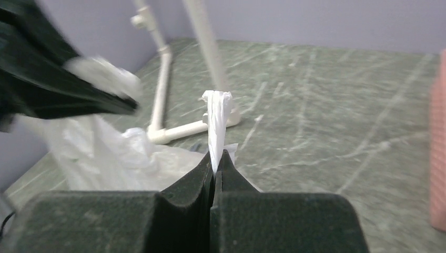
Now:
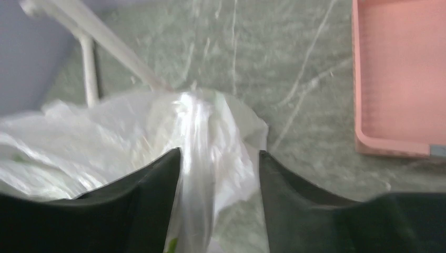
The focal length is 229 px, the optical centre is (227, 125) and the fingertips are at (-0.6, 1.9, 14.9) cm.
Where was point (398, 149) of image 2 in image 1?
out of view
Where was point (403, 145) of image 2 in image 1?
out of view
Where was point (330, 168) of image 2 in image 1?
[397, 234]
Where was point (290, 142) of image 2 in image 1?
[352, 195]
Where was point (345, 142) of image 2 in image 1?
[417, 211]
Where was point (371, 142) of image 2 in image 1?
out of view
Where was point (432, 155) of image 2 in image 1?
out of view
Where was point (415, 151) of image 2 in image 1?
out of view
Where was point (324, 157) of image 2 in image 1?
[391, 221]
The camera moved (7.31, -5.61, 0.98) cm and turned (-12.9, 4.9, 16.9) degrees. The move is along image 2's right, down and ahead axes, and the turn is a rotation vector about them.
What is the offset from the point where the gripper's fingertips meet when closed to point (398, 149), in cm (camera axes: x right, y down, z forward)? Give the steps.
Match in image 1: out of view, so can't triangulate
Depth by eye ≈ 23.2 cm
Right of the camera ≈ 17.7 cm
Down from the camera ≈ 2.5 cm
Offset = (right, down, depth) − fingertips = (17.7, 2.5, 23.2) − (-0.6, 1.9, 14.9) = (18.3, 0.6, 8.3) cm
Is that point where the fingertips would close? no
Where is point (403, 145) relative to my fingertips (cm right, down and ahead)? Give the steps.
Match in image 1: out of view, so can't triangulate
Depth by eye ≈ 23.2 cm
Right of the camera ≈ 18.1 cm
Down from the camera ≈ 2.0 cm
Offset = (right, down, depth) − fingertips = (18.1, 2.0, 23.2) − (-0.6, 1.9, 14.9) = (18.7, 0.1, 8.3) cm
Is that point where the fingertips would close? no
